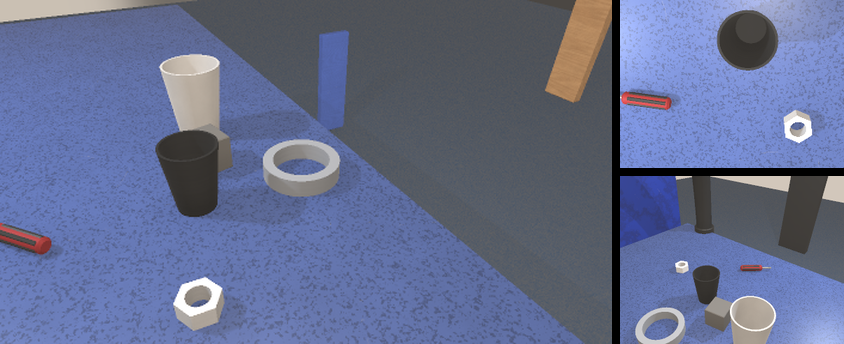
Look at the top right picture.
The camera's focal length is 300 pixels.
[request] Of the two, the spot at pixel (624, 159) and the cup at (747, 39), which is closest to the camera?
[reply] The cup at (747, 39).
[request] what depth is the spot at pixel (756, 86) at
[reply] 17.5 inches.
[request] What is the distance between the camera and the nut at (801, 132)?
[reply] 17.8 inches.
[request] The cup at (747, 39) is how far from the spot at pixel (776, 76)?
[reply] 2.7 inches.
